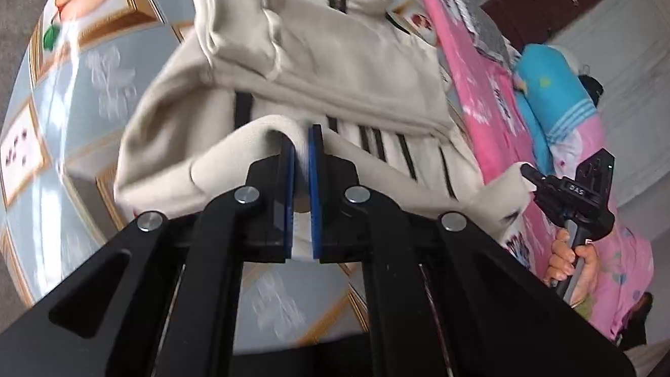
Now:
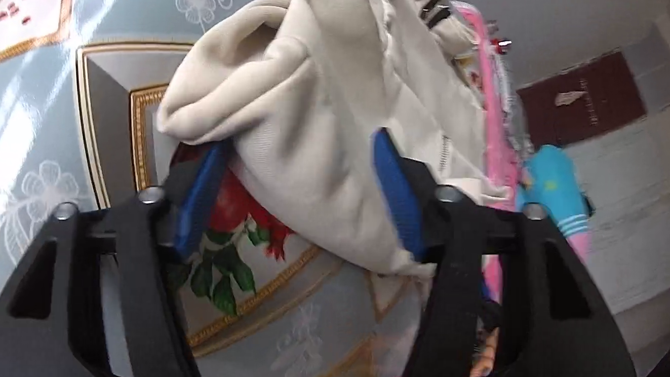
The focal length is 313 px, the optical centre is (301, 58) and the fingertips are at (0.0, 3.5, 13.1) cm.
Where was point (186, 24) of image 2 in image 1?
[111, 122]
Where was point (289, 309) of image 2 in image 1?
[254, 281]
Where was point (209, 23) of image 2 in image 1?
[125, 115]
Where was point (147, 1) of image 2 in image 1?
[83, 121]
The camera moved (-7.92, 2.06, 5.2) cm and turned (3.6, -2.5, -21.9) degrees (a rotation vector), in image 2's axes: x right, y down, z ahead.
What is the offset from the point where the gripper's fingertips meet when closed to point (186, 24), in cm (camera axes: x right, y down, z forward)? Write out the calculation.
Same point in image 1: (111, 122)
Lens distortion: too large to triangulate
Estimated depth ~ 13.3 cm
Right of the camera ~ -5.2 cm
Down from the camera ~ -1.6 cm
From the fingertips = (right, down, depth) - fingertips = (-5.2, -1.6, 13.3) - (0.0, 3.5, 13.1) = (-5.2, -5.1, 0.2) cm
Would closing now pinch that exact spot? no
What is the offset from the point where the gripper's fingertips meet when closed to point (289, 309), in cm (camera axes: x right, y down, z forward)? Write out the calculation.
Same point in image 1: (254, 281)
Lens distortion: too large to triangulate
Estimated depth ~ 11.6 cm
Right of the camera ~ -0.6 cm
Down from the camera ~ 12.2 cm
From the fingertips = (right, down, depth) - fingertips = (-0.6, 12.2, 11.6) - (0.0, 3.5, 13.1) = (-0.6, 8.7, -1.5) cm
Would closing now pinch that exact spot? no
